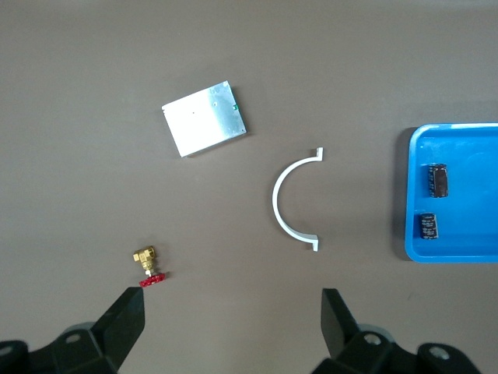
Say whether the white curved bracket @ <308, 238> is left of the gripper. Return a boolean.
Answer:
false
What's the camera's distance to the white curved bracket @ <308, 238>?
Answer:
58.9 cm
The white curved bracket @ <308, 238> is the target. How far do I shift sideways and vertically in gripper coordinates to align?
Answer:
12.1 cm right; 6.8 cm down
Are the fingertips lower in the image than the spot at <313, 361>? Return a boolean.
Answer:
false
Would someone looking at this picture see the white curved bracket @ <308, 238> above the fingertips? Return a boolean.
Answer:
true
